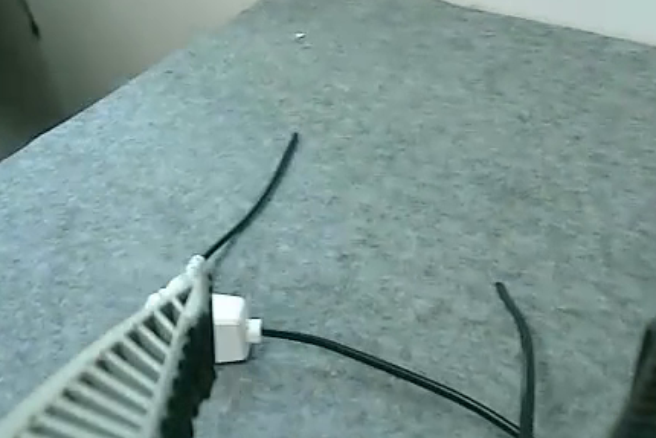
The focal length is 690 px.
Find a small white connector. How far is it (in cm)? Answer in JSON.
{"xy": [235, 331], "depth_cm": 31.1}
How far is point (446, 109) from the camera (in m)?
0.460
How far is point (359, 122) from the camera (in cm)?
46.3
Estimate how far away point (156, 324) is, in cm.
10.8
